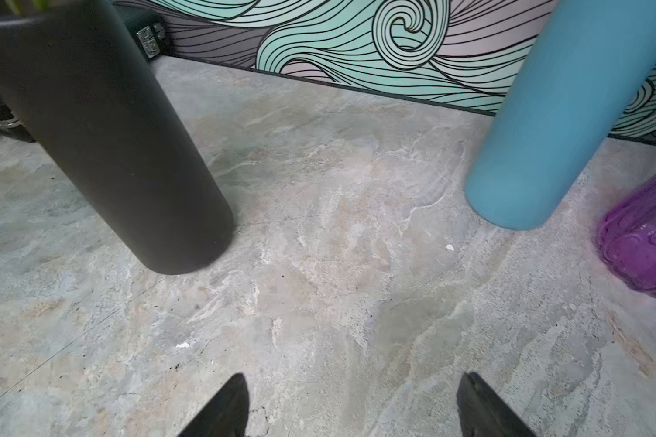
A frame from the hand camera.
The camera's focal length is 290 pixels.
Question: For someone standing in front of the camera and facing it, is the blue vase seen at 618,15 to their right or left?
Answer: left

Question: If the blue vase seen at 618,15 tows the black vase seen at 59,59 behind it, which way is the pair heading in the image, left or right?
Answer: right

Question: To spot the black vase seen at 59,59 near the end of an edge-to-edge sweep of the photo, should the sweep begin at the left or right edge?
Answer: right

